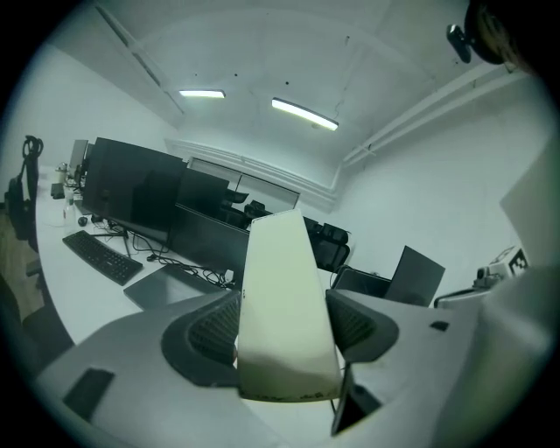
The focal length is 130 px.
How far is the spot at pixel <284, 306> from me, looking through this camera? (Unit: cm)
Answer: 8
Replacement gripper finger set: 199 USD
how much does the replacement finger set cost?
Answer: 199 USD
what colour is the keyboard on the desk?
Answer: The keyboard is black.
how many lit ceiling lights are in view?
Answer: Two
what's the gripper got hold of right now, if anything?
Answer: It's holding a long, pale box-shaped object between its fingers.
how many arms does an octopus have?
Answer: Eight arms
